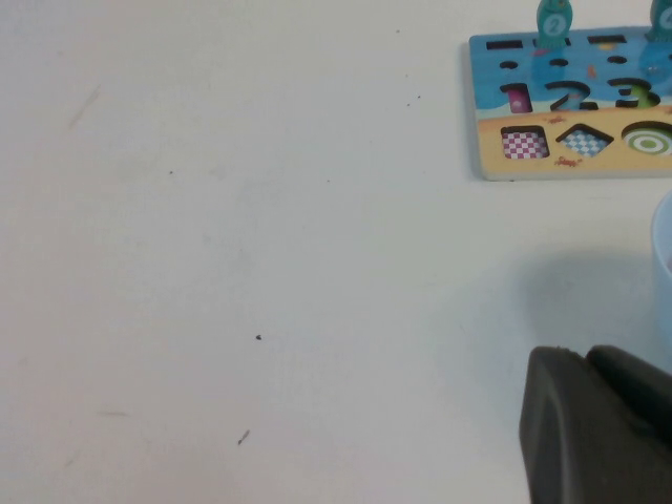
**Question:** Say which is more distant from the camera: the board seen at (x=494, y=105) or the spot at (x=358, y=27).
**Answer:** the spot at (x=358, y=27)

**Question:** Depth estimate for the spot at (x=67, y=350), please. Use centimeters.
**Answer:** approx. 33.2cm

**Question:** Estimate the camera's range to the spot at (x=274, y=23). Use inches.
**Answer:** approx. 22.2in

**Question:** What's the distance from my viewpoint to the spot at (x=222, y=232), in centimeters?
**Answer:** approx. 38.0cm

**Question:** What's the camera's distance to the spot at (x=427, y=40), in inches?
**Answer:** approx. 20.1in

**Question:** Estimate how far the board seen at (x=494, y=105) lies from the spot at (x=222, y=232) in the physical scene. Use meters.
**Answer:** approx. 0.197m

